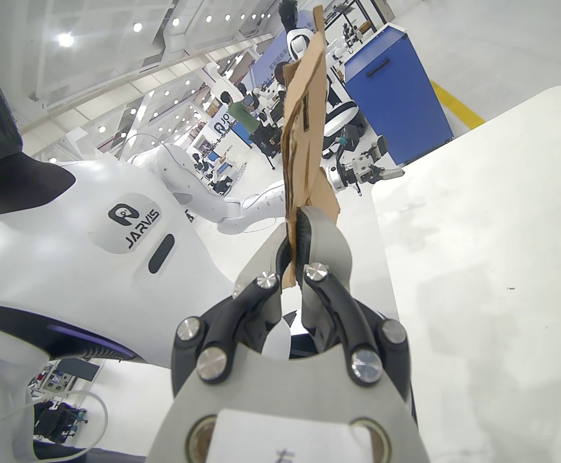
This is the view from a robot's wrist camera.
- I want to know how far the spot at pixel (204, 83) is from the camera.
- 18.7 ft
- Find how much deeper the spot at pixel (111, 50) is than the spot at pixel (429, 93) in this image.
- 8.1 ft
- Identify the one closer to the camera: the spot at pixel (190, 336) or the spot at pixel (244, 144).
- the spot at pixel (190, 336)
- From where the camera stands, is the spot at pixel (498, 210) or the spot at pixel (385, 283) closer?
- the spot at pixel (498, 210)
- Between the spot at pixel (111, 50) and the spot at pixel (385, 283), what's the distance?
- 20.2 ft
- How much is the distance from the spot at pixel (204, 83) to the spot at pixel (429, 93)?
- 20.9 ft
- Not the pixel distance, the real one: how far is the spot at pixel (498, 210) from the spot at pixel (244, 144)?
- 17.8 ft
